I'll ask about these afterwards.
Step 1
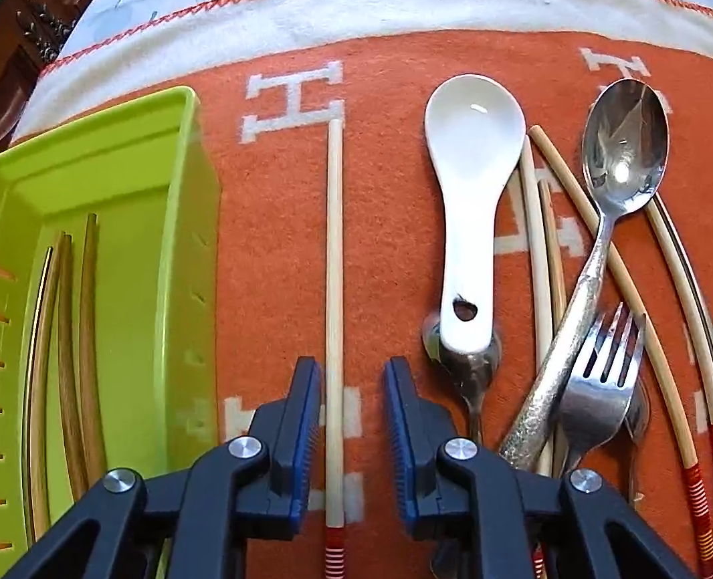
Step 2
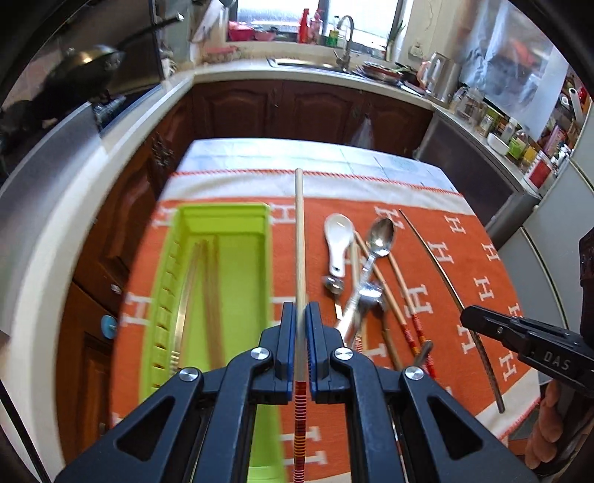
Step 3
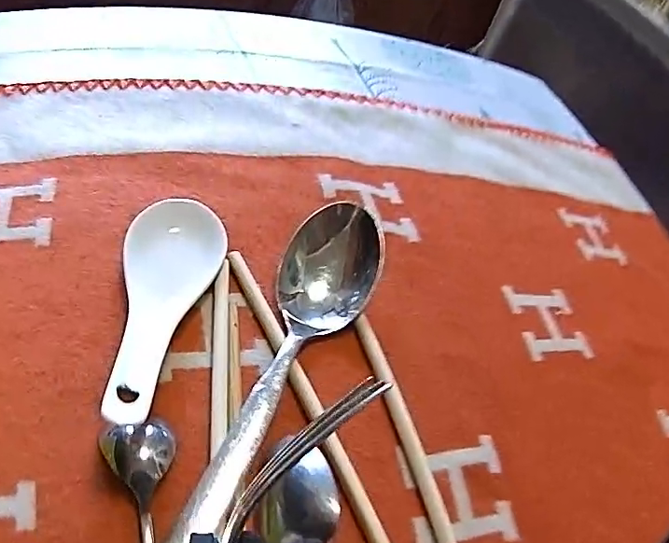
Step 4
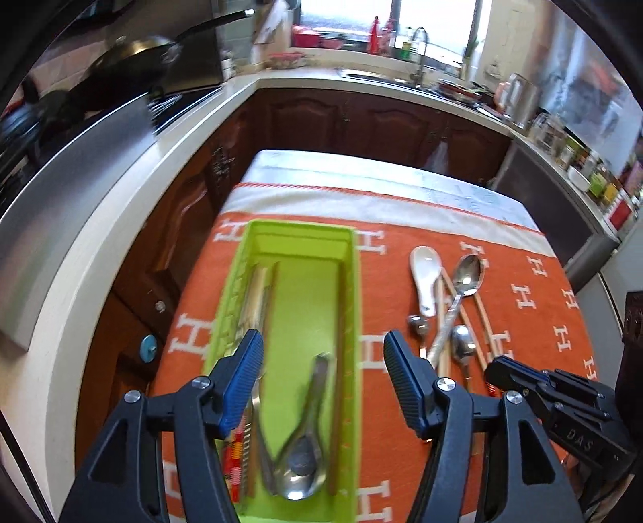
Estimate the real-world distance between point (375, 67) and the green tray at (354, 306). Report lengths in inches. about 53.9 inches
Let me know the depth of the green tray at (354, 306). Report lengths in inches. about 8.1 inches
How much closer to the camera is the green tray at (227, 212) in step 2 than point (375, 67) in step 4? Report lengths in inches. 26.8 inches
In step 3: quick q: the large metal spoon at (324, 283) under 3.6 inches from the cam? nope
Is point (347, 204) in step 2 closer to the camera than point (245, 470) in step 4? nope
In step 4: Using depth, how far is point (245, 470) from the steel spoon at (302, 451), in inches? about 2.0 inches
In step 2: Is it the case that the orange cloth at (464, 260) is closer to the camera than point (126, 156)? nope
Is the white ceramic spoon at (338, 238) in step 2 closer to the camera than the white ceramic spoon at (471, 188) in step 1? nope
